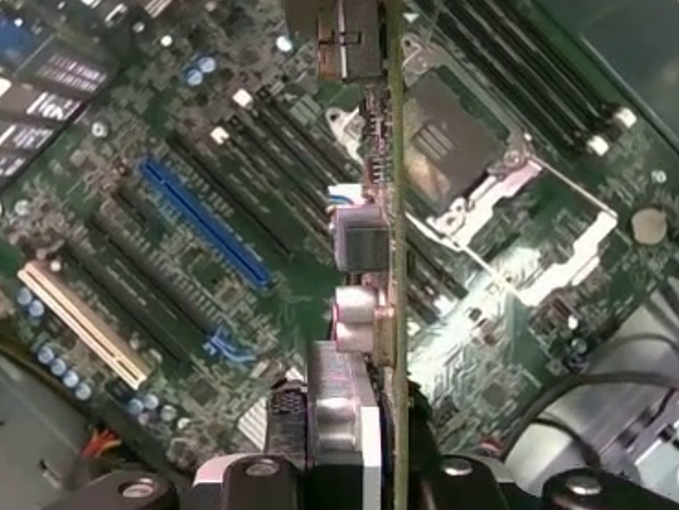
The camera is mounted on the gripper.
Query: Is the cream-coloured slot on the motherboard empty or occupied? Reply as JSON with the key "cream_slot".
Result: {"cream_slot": "empty"}
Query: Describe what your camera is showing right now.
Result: A circuit board held edge-on in a gripper is above a green computer motherboard with several long slots, including a blue one and a cream one, with cables near the lower corners.
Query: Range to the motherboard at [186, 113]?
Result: 37.6 cm.
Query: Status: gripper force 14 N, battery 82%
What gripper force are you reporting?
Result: 14 N
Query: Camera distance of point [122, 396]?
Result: 38.9 cm.
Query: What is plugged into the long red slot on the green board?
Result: The long slot is blue, not red, and it's empty.
